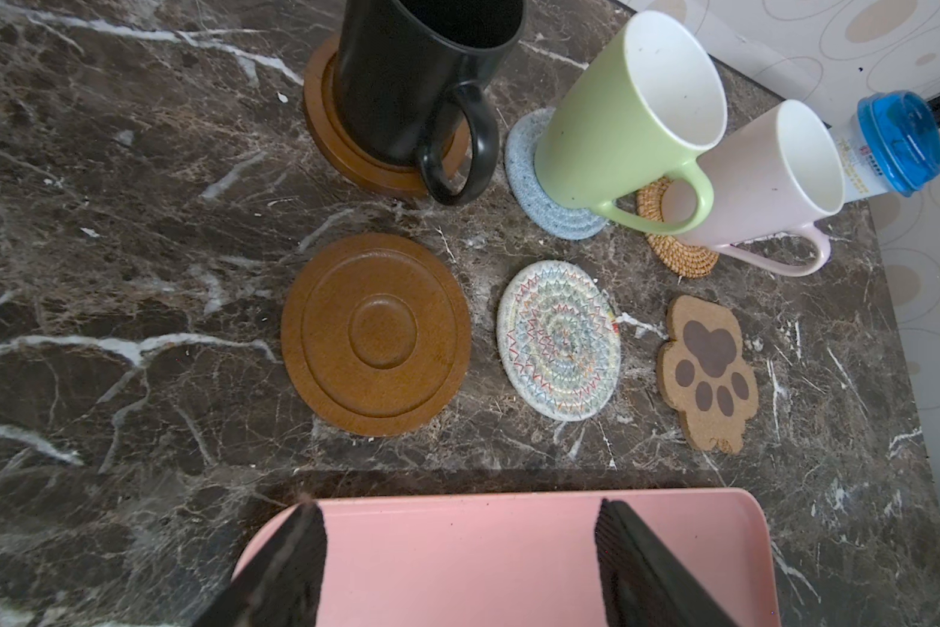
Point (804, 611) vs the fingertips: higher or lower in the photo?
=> lower
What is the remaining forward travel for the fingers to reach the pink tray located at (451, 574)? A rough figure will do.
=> 73 millimeters
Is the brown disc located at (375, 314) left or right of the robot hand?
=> left
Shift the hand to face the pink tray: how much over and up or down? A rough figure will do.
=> 5 millimeters to the left, then 141 millimeters down
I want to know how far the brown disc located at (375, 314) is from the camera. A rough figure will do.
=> 234 millimeters
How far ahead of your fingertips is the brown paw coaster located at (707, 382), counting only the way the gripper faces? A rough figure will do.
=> 210 millimeters
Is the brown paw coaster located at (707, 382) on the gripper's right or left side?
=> right
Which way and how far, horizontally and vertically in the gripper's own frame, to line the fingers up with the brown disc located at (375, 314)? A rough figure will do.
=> 49 millimeters to the left, then 26 millimeters down
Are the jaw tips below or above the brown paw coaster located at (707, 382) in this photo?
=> below
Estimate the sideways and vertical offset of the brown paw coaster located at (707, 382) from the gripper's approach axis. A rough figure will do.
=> 208 millimeters to the right, then 124 millimeters down
